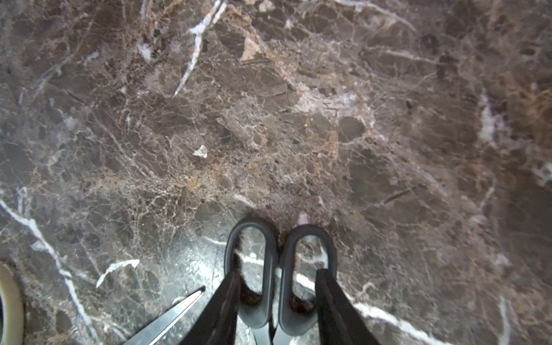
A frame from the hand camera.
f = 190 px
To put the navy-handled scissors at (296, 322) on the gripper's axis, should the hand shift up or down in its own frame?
down
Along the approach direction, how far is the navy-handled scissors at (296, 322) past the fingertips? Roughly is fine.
1 cm
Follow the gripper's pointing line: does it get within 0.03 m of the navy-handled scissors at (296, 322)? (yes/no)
no
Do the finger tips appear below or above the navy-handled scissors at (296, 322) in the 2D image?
above
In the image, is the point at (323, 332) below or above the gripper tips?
below
